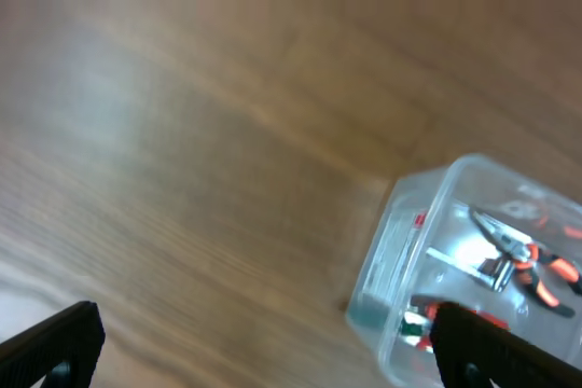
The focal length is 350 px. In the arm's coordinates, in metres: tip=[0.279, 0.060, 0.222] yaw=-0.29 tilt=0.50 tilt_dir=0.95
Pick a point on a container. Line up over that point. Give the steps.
Container: pixel (424, 226)
Spot straight below the gripper: (223, 233)
Gap right in the picture ~ 0.144 m
Gap up in the picture ~ 0.013 m
Picture right, in the arm's axes = (cos(yaw), sin(yaw)) = (cos(-0.29), sin(-0.29)) = (0.958, -0.286)
Picture up, in the arm's axes = (-sin(yaw), cos(yaw)) = (0.286, 0.958)
Move = gap right * picture right + gap up * picture up = 0.144 * (0.958, -0.286) + 0.013 * (0.286, 0.958) = (0.142, -0.029) m
Target = tip + move = (0.279, 0.060) + (0.142, -0.029) = (0.421, 0.031) m
Length of the move = sqrt(0.142**2 + (-0.029)**2) = 0.145 m
Lined up before the move (within 0.02 m)? 0.145 >= 0.02, so no
